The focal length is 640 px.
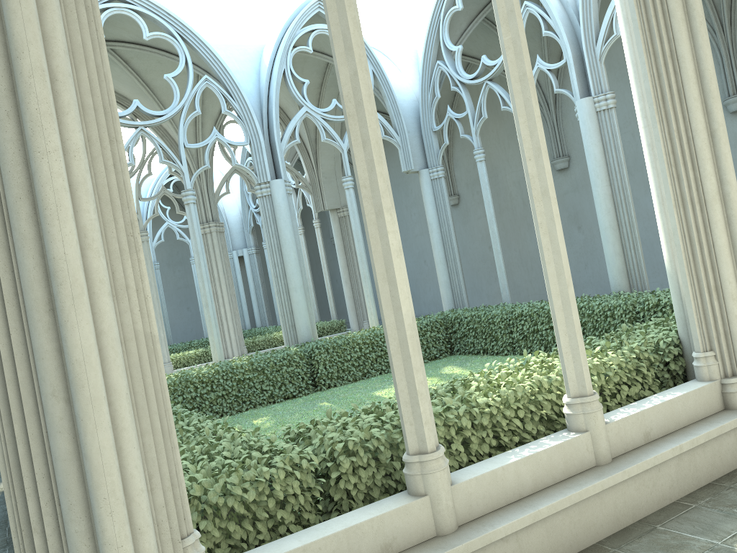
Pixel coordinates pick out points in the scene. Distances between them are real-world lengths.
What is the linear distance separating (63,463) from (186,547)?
70 centimetres

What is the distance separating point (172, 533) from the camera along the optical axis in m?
2.82

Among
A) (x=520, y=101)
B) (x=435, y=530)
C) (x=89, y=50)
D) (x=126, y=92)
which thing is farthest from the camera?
(x=126, y=92)

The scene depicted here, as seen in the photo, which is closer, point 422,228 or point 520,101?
point 520,101

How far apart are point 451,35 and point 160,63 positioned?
657cm

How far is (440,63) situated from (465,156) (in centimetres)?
642

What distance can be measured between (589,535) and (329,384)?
7869mm

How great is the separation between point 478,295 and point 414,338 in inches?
664

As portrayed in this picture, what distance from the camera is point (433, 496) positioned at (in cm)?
348

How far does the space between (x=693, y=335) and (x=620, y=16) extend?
2.66 m

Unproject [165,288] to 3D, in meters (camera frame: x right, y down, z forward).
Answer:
(-8.91, 0.52, 28.08)

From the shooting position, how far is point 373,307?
13.2m

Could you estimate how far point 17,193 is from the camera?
2.55m

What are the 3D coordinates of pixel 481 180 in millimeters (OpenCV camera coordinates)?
(2282, -1935, 12851)

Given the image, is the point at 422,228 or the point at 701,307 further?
the point at 422,228

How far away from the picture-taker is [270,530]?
142 inches

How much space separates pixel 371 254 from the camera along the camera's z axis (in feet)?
11.7

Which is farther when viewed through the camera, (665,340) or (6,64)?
(665,340)

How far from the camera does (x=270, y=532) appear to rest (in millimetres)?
3542

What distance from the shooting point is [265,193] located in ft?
40.1

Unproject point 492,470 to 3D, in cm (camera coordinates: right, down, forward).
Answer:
(72, 113, 371)

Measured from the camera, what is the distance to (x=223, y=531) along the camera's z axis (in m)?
3.47

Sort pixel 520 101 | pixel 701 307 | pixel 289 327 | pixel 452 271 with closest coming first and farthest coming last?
pixel 520 101 → pixel 701 307 → pixel 289 327 → pixel 452 271
